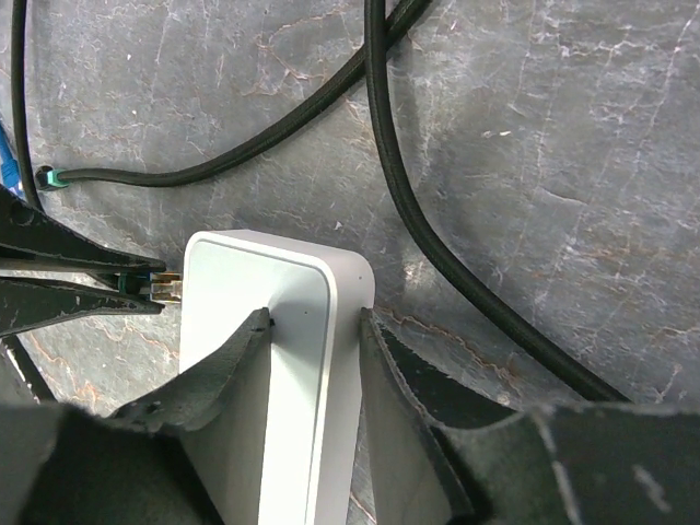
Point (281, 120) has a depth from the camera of 16cm.
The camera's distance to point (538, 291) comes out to 13cm.
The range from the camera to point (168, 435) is 4cm.
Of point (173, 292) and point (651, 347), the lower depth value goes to point (651, 347).
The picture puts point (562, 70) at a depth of 12cm.
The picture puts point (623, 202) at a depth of 12cm.
